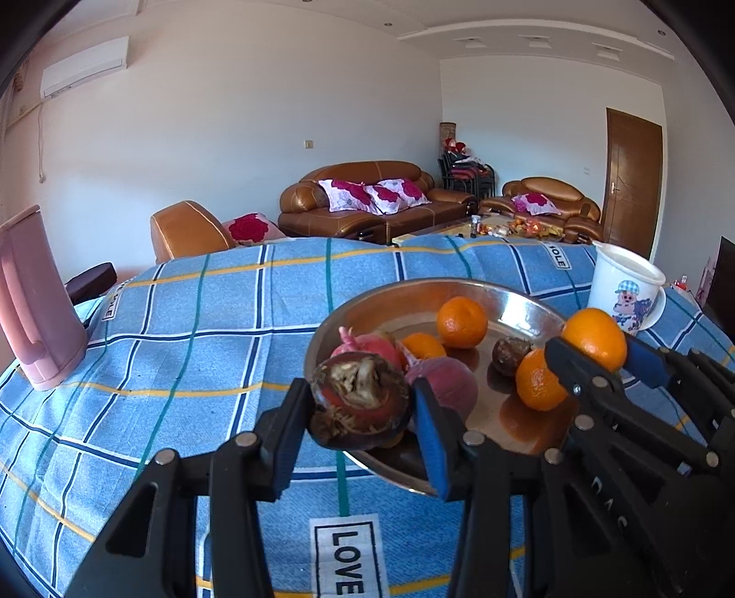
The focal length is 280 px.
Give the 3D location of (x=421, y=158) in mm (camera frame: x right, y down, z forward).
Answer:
(883, -2246, 3524)

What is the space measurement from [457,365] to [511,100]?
4.529 meters

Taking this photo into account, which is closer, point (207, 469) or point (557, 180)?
point (207, 469)

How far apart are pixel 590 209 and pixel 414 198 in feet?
7.383

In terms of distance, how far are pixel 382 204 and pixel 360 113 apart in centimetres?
137.7

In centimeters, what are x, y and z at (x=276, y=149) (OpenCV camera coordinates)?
(-78.2, -155.3, 223.5)

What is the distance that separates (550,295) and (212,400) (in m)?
0.384

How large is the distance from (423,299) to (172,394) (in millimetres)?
265

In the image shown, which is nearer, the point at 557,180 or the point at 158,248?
the point at 158,248

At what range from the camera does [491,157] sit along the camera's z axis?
3.368 metres

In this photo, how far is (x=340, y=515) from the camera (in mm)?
126

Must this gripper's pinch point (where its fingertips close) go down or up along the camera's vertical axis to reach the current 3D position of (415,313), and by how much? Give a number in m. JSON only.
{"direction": "up", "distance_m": 0.036}

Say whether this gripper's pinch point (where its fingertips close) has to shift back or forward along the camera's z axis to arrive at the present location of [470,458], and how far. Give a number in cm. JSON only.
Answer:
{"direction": "back", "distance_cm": 6.0}

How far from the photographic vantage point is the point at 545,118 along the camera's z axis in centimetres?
250.4

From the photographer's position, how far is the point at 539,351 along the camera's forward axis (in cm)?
17.5

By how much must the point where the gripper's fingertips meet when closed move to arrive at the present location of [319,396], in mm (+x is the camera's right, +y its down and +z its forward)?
(-15, -3, -25)

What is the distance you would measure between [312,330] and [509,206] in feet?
10.911

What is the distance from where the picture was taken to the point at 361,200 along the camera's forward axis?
7.475ft

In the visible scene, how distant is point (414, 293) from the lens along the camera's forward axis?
11.17 inches

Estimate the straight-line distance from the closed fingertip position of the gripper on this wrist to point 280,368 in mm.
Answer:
125

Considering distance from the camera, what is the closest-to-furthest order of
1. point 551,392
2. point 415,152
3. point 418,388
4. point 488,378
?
point 418,388
point 551,392
point 488,378
point 415,152

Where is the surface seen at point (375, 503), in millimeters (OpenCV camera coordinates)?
(9, 106, 133)

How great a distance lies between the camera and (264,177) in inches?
89.84

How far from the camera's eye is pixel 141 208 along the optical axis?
162.4 cm

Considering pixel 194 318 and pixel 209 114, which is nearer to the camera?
pixel 194 318

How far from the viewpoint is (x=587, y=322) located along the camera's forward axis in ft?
0.341

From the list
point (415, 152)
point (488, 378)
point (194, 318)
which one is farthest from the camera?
point (415, 152)
